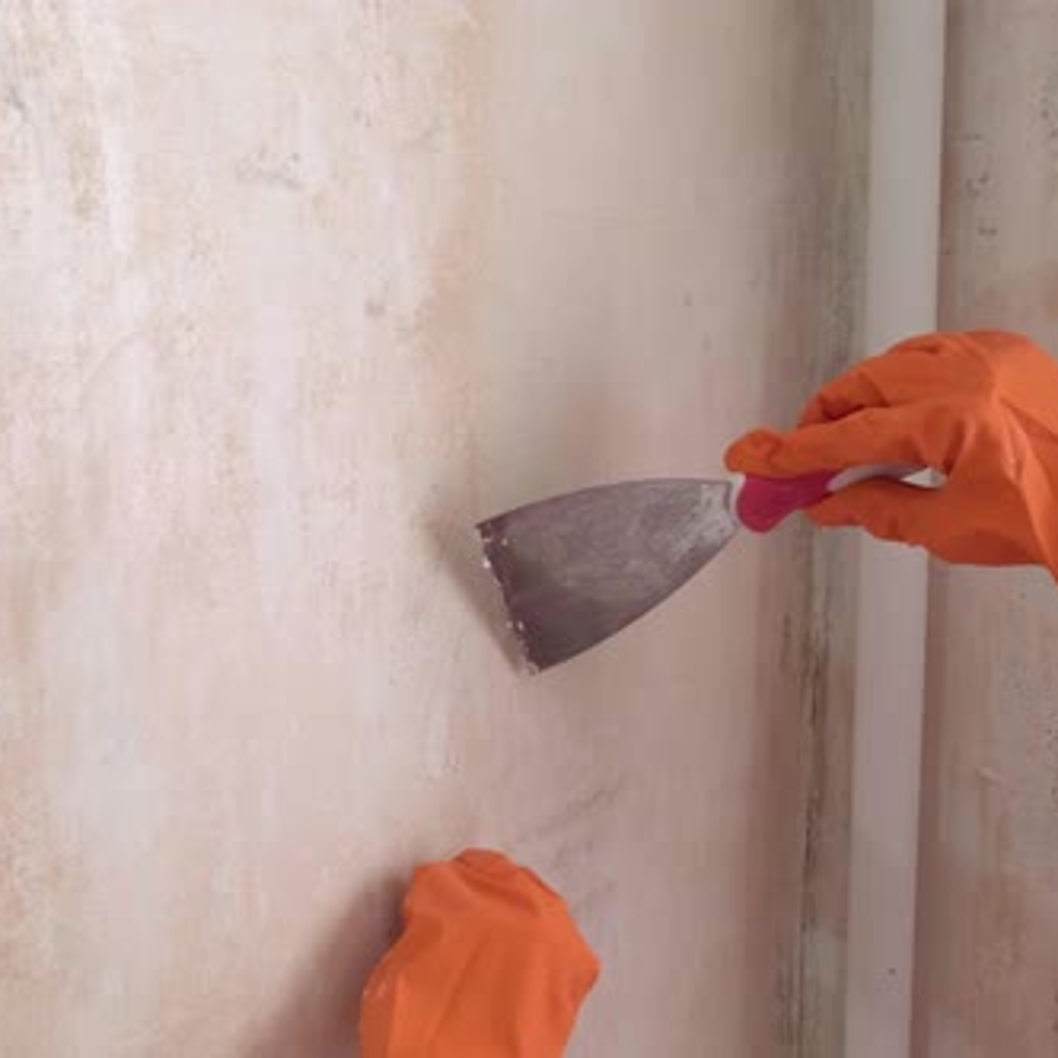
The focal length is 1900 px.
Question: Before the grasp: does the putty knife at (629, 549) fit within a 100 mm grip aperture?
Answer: Yes.

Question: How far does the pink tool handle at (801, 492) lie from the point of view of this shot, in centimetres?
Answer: Roughly 91.1 cm from the viewpoint.

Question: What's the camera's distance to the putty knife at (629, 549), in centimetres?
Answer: I'd estimate 90.7 cm.

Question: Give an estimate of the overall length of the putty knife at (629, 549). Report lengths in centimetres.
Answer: close to 20.5 cm

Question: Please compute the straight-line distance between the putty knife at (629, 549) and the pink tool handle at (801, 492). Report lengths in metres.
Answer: It's about 0.088 m.

